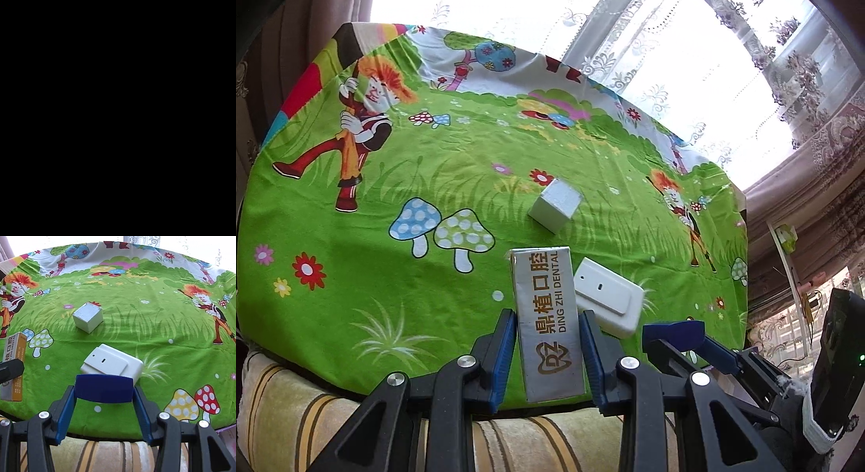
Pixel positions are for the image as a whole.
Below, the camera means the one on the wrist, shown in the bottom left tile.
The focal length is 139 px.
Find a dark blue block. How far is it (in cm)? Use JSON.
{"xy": [104, 389], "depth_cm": 10.6}
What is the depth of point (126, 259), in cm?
45.0
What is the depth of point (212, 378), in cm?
19.7
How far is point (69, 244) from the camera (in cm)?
50.6
